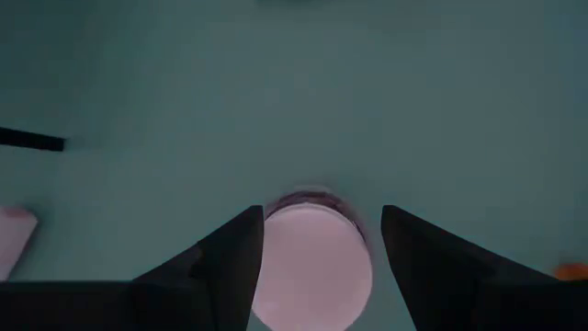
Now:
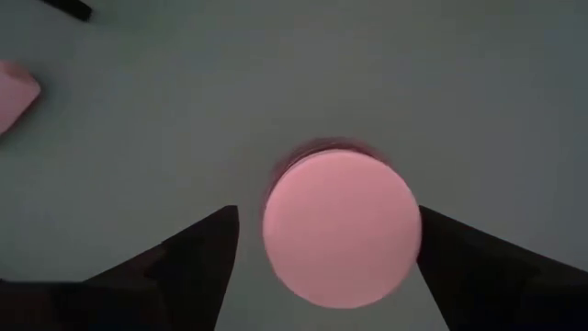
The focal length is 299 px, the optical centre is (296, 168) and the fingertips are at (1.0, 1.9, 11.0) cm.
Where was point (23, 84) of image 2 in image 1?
[21, 219]
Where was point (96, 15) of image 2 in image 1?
[68, 143]
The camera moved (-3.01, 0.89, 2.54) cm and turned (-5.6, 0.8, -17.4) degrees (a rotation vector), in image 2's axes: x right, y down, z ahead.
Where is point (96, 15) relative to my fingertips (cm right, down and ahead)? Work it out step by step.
Same point in image 1: (68, 143)
Lens distortion: small
With the camera's turn undone = (68, 143) rotated by (5.6, -0.8, 17.4) degrees = (79, 43)
Disparity in y = 43 − 15 = 28 px
Pixels from centre = 43 − 168 = -125 px
Depth = (focal length × move down − pixels from centre × move ahead) ÷ disparity = (299 × 0.89 − (-125) × 2.54) ÷ 28 = (266.11 − (-317.5)) ÷ 28 = 583.61 ÷ 28 = 20.8 cm
Right of the camera ≈ -14.2 cm
Down from the camera ≈ -10.8 cm
From the fingertips = (right, down, depth) − fingertips = (-14.2, -10.8, 20.8) − (1.0, 1.9, 11.0) = (-15.2, -12.7, 9.8) cm
Between the fingers? no
